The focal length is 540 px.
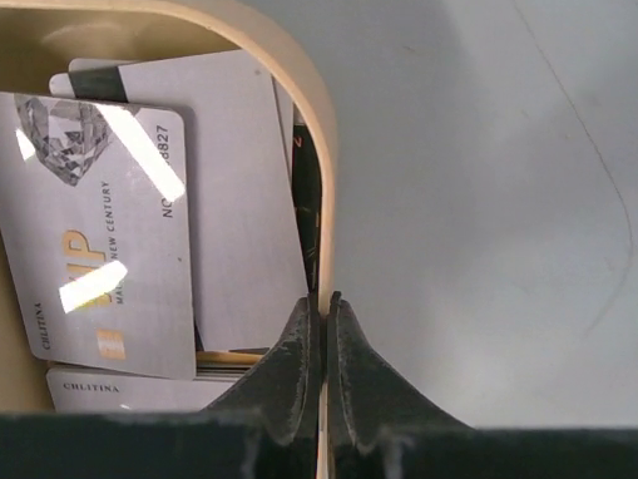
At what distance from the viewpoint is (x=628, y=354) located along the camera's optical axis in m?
0.187

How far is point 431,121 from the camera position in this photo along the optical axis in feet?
0.498

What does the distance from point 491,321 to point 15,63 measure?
0.160 meters

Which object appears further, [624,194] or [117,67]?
[624,194]

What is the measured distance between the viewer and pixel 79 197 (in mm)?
142

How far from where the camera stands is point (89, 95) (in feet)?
0.432

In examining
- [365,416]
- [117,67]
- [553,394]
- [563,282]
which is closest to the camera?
[365,416]

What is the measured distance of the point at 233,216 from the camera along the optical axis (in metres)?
0.143

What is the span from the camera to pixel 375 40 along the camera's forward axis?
0.142 m

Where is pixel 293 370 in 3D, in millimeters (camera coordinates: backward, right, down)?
(-93, -4, 23)

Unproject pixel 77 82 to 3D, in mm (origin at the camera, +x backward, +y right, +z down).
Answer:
(-130, -58, -38)

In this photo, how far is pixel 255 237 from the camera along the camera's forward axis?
0.145 meters

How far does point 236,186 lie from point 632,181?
0.115 meters

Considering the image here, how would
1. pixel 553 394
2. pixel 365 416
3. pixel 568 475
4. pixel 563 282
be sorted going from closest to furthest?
1. pixel 568 475
2. pixel 365 416
3. pixel 563 282
4. pixel 553 394

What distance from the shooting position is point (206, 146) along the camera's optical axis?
0.441 feet

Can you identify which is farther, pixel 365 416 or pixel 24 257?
pixel 24 257

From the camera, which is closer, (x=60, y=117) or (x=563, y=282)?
(x=60, y=117)

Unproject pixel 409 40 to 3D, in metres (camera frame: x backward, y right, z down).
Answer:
(-0.142, 0.024, -0.052)

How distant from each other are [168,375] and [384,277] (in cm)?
7.5

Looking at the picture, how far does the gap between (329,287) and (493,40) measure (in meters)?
0.078

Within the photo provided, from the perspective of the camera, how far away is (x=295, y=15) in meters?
0.140
